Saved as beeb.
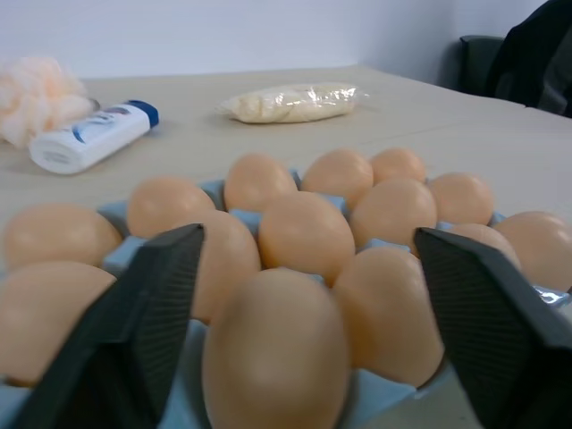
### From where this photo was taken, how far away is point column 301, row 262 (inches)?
5.7 inches

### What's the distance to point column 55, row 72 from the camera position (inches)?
13.3 inches

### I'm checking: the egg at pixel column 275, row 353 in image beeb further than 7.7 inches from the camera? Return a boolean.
False

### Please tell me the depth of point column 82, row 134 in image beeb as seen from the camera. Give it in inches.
10.9 inches

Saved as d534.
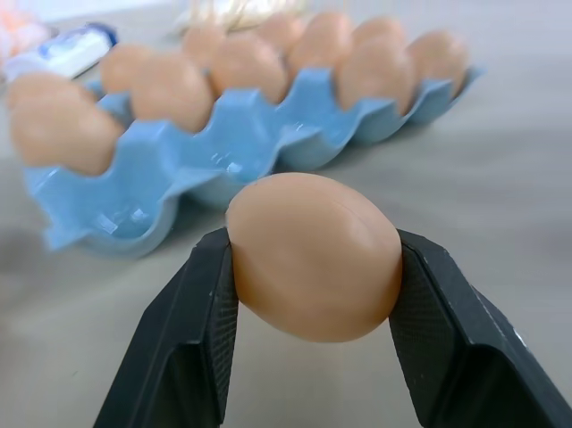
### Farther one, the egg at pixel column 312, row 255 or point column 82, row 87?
Point column 82, row 87

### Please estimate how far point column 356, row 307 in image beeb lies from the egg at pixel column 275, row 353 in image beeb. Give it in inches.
1.4 inches

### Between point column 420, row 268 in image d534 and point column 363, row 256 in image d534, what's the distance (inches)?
0.5 inches

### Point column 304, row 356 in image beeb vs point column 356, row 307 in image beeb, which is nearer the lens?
Point column 304, row 356 in image beeb

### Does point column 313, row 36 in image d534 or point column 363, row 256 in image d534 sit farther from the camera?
Point column 313, row 36 in image d534

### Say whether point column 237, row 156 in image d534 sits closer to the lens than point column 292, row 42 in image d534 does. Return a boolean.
True

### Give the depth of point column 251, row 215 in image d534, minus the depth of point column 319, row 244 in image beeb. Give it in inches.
-2.3 inches

